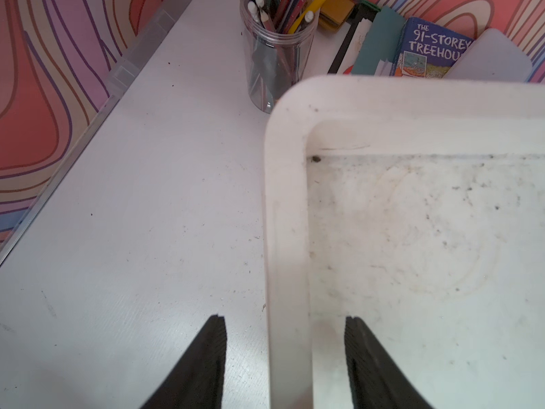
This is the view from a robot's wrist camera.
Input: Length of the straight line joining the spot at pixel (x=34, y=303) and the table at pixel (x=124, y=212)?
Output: approx 0.151 m
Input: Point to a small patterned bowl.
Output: I don't see the small patterned bowl anywhere in the frame.
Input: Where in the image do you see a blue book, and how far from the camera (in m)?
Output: (x=431, y=49), 0.338 m
